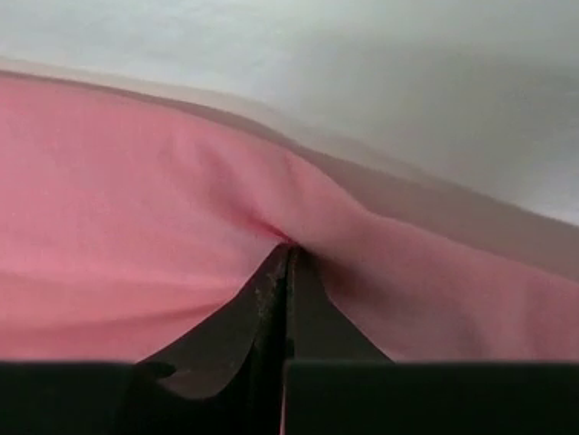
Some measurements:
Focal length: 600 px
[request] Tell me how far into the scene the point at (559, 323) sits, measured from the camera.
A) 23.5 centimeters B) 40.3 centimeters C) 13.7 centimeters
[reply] C)
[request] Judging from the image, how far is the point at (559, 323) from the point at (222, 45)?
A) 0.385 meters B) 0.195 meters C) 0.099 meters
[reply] C)
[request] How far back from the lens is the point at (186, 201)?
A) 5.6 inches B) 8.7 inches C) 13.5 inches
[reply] A)
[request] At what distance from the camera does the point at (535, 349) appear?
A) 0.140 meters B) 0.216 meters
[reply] A)
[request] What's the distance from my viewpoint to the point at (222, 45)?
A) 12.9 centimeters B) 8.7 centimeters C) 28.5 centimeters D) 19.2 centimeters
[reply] A)
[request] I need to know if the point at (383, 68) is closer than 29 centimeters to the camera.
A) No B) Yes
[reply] B)
